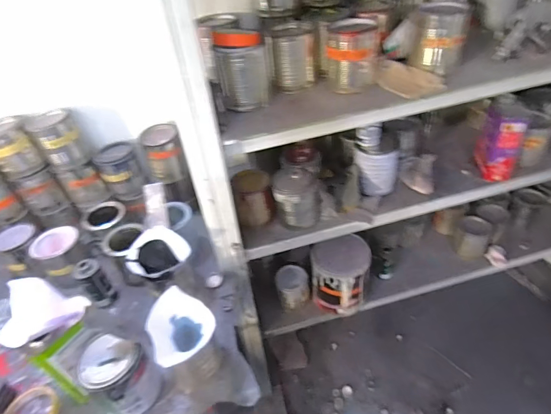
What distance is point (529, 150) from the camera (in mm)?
883

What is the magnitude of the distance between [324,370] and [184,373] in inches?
38.60

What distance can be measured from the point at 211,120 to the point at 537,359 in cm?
158.3

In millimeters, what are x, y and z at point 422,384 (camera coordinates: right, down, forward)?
(562, 679, 1344)

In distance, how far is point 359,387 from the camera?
55.29 inches

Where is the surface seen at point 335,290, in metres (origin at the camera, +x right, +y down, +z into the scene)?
(0.167, 0.232, 0.978)

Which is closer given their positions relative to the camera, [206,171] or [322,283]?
[206,171]

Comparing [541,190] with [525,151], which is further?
[541,190]

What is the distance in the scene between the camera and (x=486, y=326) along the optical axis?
4.939ft

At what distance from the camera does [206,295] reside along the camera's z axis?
30.55 inches

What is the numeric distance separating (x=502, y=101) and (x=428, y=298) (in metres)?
1.063

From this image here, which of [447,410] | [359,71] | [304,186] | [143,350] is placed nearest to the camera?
[143,350]

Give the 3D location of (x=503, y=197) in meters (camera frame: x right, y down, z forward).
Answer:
(0.762, -0.033, 1.178)

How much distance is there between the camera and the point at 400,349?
4.732ft

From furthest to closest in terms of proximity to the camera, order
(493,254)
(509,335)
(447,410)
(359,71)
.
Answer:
(509,335) → (447,410) → (493,254) → (359,71)

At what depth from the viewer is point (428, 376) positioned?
135.3cm

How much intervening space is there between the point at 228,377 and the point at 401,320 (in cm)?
118.5

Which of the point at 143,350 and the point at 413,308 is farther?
the point at 413,308

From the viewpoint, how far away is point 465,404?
126.6cm

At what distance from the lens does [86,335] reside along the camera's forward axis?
0.590 m

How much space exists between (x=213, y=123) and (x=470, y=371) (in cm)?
146.8

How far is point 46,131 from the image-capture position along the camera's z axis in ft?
2.694

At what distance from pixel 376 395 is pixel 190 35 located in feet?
4.567
